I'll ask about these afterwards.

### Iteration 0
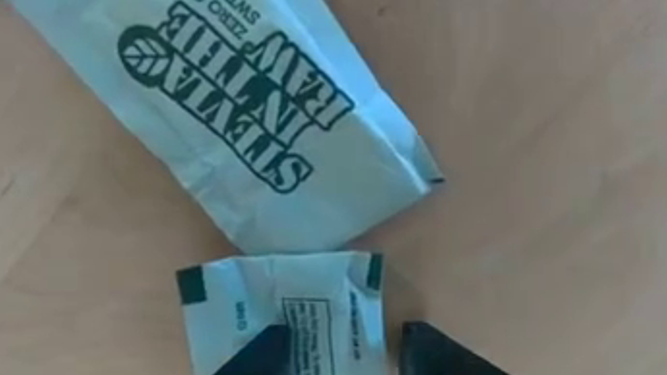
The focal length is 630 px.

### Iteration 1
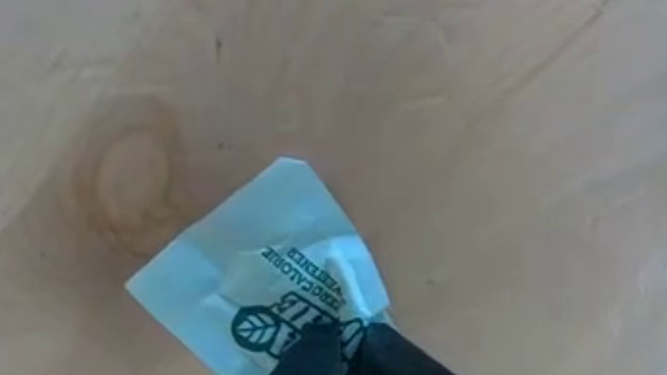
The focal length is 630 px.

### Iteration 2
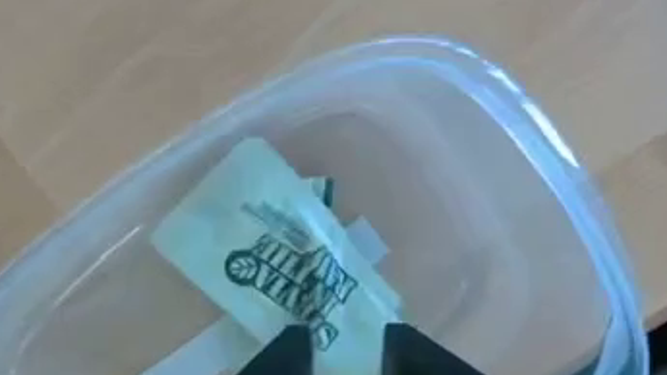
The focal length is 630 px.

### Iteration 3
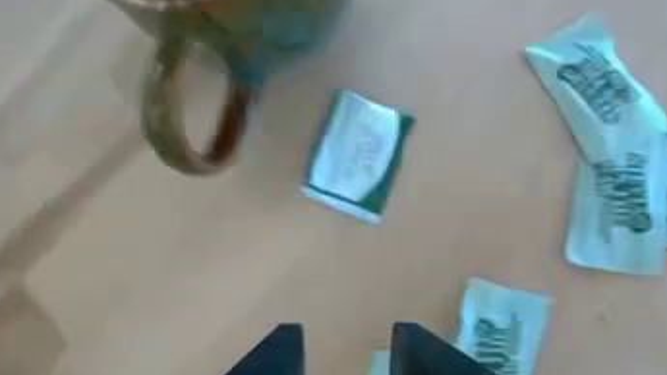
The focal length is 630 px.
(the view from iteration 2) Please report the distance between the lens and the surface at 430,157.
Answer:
6.0 inches
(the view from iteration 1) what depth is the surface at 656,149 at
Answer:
3.6 inches
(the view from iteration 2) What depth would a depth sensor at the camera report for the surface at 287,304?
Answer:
5.7 inches
